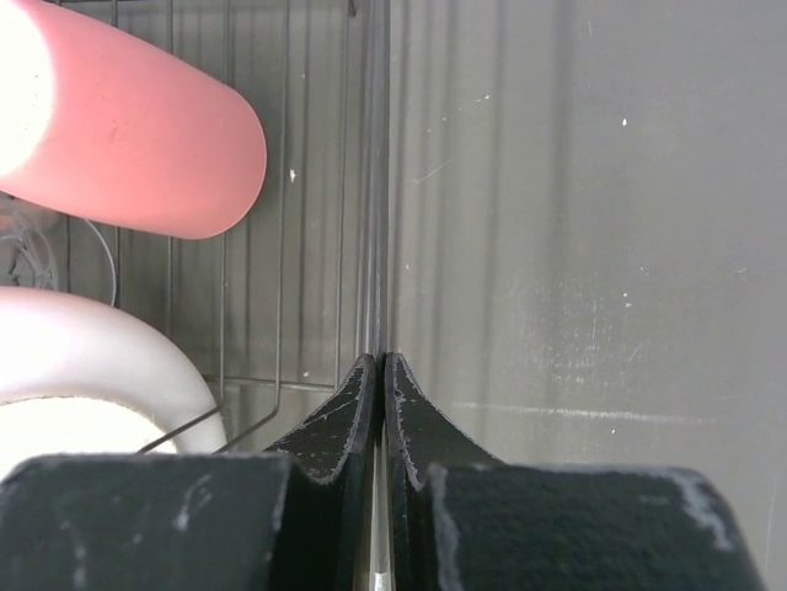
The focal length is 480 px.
Operator: Gripper to the right of the pink cup? Yes or no?
Robot: yes
Operator: Is the dish rack @ (272, 302) located right of the jaws in this frame? Yes or no?
Robot: no
Operator: Taking the dish rack @ (272, 302) as the starting point, is the pink cup up or down in the frame?
Robot: up
Operator: compared to the dish rack @ (272, 302), is the pink cup closer to or farther from the camera?
Robot: closer
